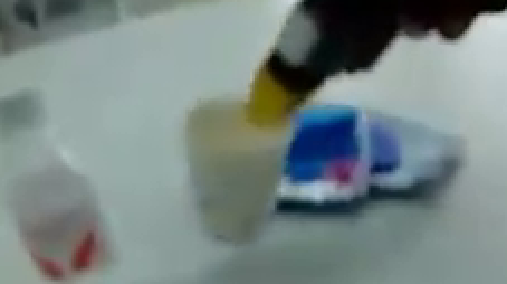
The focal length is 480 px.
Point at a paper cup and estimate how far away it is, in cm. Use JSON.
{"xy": [235, 157], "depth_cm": 29.1}
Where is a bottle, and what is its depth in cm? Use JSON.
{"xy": [48, 191], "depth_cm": 22.6}
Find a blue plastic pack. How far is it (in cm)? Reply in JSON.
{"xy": [349, 153], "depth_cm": 42.0}
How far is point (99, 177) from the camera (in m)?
0.462
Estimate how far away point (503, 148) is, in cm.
47.4
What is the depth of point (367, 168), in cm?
41.1
